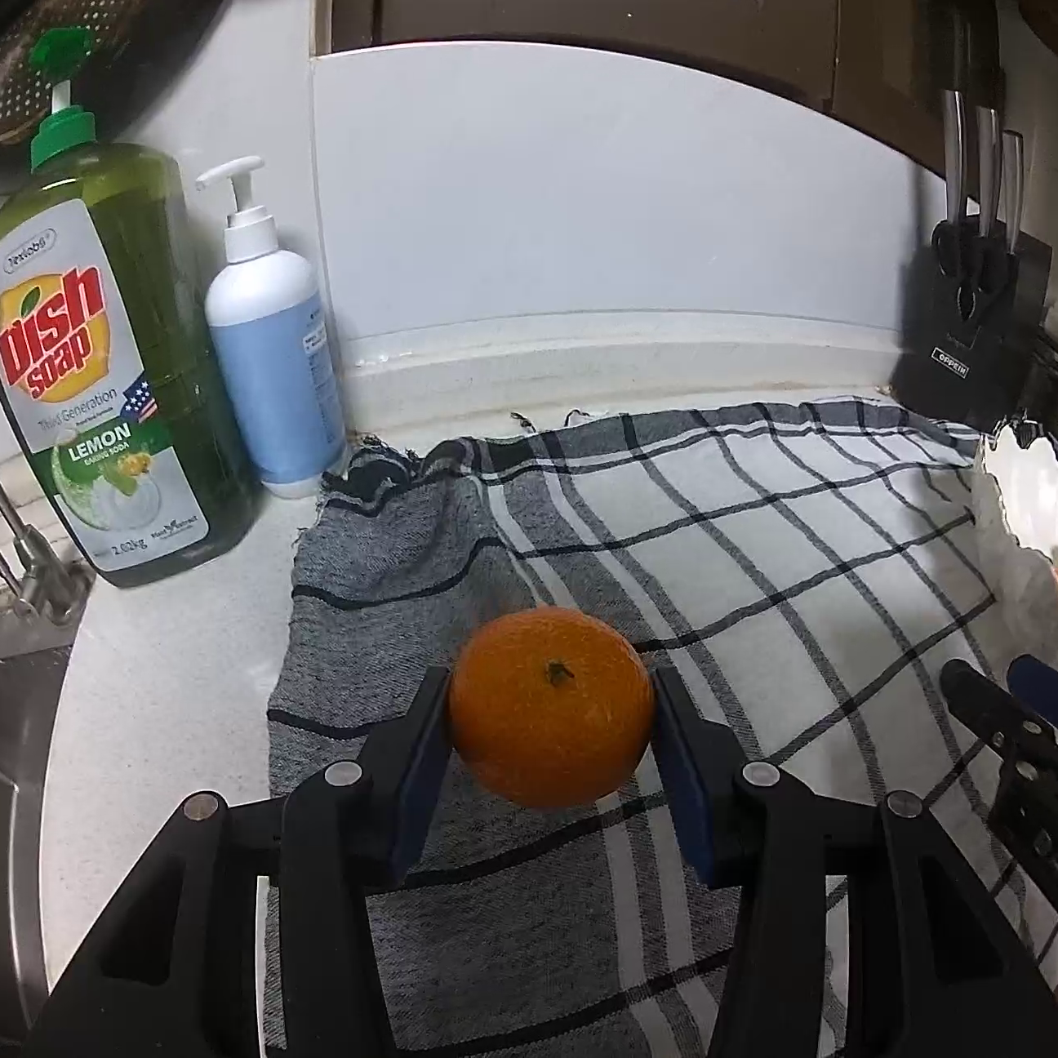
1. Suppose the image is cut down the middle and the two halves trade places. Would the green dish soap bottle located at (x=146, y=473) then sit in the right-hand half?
yes
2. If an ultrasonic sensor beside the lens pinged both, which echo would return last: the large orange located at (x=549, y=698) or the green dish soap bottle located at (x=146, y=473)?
the green dish soap bottle
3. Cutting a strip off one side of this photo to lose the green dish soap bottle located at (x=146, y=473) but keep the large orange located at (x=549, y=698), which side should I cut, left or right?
left
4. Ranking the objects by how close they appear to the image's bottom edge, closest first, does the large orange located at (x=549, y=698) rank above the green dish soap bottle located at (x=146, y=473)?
yes
